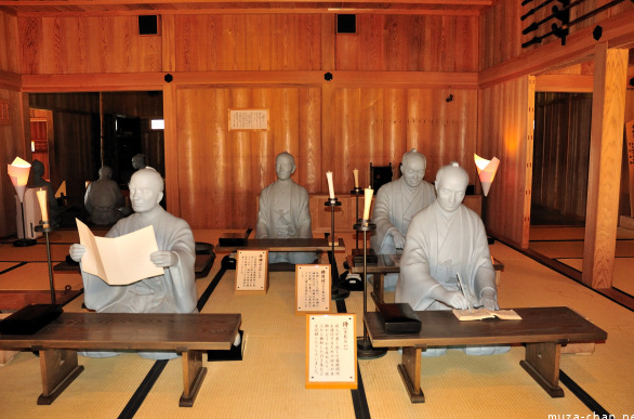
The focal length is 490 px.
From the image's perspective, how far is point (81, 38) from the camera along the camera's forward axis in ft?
29.2

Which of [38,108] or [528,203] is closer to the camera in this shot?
[528,203]

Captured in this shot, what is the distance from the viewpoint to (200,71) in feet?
29.1

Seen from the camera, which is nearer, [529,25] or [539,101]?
[529,25]

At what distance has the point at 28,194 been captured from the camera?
7994 millimetres

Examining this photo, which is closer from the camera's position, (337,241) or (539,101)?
(337,241)

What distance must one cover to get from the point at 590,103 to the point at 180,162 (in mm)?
8155

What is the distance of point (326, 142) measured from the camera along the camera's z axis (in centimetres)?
910

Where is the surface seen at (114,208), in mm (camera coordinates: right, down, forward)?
(-3345, -18, 8070)

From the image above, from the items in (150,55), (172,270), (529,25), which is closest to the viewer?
(172,270)

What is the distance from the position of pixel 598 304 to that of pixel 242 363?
3.48 m

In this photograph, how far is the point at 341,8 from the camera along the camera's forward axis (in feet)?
27.7

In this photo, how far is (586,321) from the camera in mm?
2990

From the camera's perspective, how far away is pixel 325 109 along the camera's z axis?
29.5 ft

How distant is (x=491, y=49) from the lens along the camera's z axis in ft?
27.5

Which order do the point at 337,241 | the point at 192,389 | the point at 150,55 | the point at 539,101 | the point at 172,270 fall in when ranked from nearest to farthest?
1. the point at 192,389
2. the point at 172,270
3. the point at 337,241
4. the point at 150,55
5. the point at 539,101

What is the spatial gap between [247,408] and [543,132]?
1075 centimetres

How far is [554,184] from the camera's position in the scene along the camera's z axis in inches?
436

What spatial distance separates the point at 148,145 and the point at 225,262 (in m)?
10.1

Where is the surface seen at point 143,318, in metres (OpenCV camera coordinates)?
(-1.10, 0.69, 3.09)

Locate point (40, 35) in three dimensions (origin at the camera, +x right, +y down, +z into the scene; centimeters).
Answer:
(-502, -316, 890)

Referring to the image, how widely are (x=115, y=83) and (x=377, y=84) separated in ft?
15.6

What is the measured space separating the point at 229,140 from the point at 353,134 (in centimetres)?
231
